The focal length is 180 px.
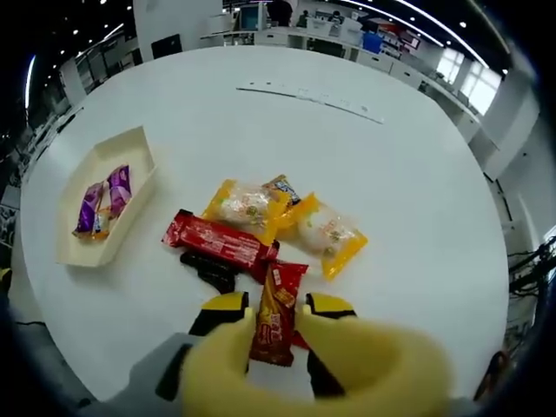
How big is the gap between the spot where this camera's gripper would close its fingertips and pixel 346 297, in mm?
50

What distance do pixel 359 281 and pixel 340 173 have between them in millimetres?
120

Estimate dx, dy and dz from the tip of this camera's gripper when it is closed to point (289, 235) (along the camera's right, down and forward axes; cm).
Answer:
(0.0, -3.4, 2.0)

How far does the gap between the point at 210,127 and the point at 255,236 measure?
0.18 m

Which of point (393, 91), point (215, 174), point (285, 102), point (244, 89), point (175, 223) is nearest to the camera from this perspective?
point (175, 223)

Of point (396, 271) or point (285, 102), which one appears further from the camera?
point (285, 102)

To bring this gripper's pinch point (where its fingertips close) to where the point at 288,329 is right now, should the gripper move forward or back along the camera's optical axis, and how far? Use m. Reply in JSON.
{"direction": "back", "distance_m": 0.024}

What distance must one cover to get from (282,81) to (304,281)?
1.289 ft

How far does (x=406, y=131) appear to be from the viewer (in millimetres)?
275

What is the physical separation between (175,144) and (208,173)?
8.4 centimetres

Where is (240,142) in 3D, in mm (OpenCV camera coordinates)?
(-45, -84, 214)

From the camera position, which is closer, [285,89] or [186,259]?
[186,259]

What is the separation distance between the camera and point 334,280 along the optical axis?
0.14 meters

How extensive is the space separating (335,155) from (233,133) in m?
0.14

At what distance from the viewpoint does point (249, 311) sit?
81mm

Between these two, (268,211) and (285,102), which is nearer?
(268,211)

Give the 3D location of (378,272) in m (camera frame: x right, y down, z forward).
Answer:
(0.094, 0.057, 0.143)

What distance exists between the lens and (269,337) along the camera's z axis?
10.1 centimetres

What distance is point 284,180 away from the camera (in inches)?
6.95

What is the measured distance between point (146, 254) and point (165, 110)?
278 millimetres

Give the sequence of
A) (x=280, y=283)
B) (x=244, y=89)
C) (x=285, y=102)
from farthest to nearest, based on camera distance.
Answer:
1. (x=244, y=89)
2. (x=285, y=102)
3. (x=280, y=283)

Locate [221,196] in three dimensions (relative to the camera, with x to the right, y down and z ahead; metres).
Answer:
(-0.050, -0.012, 0.160)

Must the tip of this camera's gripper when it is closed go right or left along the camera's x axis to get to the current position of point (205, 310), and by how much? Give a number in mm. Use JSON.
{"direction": "left", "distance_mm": 46}

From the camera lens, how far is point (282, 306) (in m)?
0.11

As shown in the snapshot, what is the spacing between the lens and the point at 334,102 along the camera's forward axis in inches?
11.42

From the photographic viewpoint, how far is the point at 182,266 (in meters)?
0.14

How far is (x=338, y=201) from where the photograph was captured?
179mm
